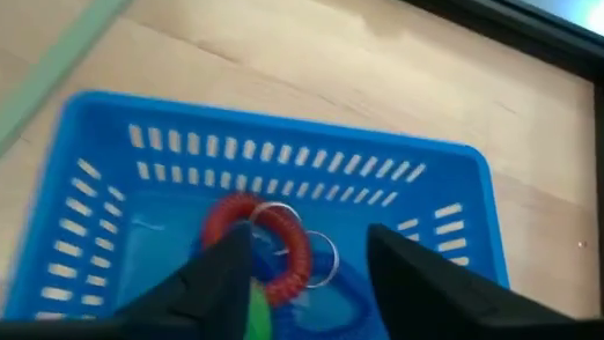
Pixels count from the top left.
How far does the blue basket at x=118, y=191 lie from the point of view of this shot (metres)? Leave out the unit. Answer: 0.148
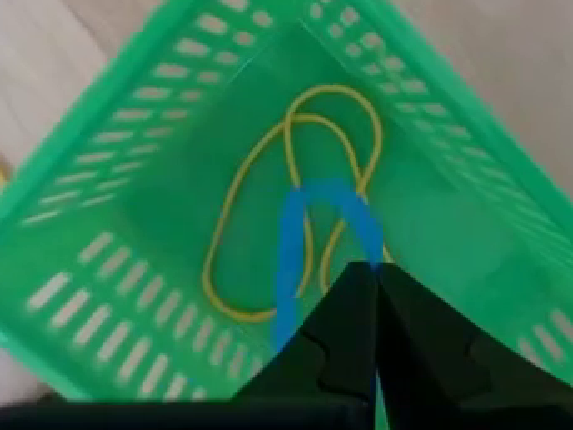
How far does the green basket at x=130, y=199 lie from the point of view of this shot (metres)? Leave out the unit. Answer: 0.168
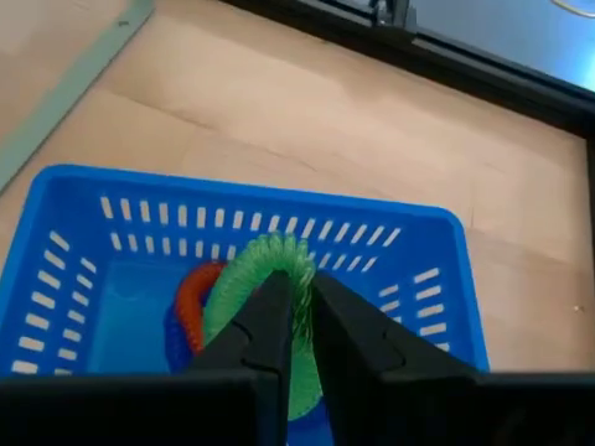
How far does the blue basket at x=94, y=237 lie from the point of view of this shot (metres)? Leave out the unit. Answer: 0.152
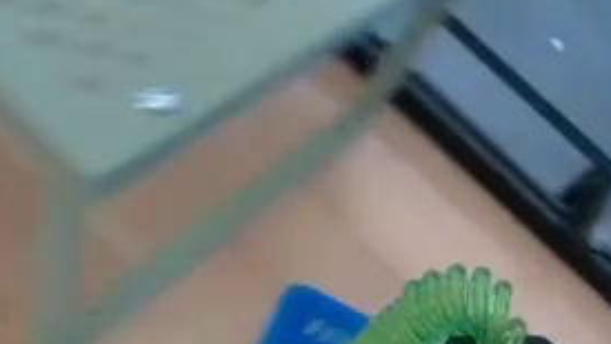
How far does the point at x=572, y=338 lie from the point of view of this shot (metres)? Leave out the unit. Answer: 0.410
